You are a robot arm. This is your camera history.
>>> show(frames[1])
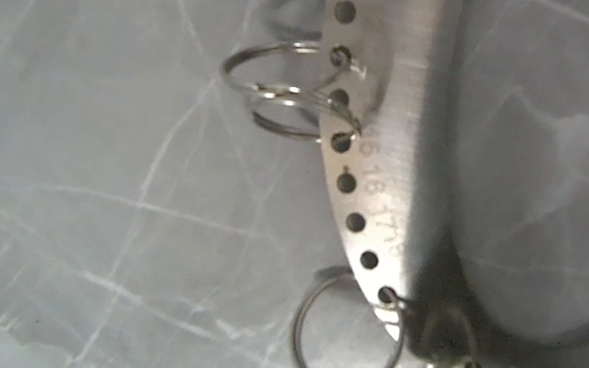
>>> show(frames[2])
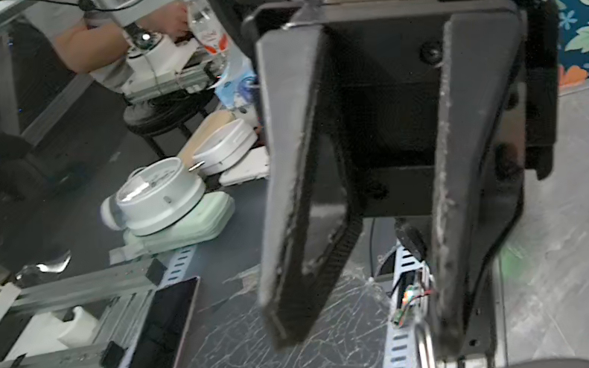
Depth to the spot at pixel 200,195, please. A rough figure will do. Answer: It's 82 centimeters away.
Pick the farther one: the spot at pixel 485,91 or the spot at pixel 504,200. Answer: It would be the spot at pixel 504,200.
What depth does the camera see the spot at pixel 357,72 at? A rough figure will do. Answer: The spot at pixel 357,72 sits about 15 centimeters away.
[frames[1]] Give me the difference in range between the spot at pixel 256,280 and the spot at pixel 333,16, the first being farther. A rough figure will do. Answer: 2 centimeters more distance.
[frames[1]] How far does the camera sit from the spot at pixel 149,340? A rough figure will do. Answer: It's 14 centimeters away.
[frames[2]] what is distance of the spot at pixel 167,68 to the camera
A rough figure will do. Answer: Estimated at 131 centimeters.
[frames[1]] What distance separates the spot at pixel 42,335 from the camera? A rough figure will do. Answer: It's roughly 15 centimeters from the lens.
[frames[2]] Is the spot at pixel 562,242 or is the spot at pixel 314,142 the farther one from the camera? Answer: The spot at pixel 562,242 is deeper.
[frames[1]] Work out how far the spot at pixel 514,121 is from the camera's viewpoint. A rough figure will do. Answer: Around 9 centimeters.
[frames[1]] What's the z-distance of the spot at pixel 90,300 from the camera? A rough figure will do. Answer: Roughly 14 centimeters from the viewpoint.
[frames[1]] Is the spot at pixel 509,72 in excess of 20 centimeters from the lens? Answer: No.
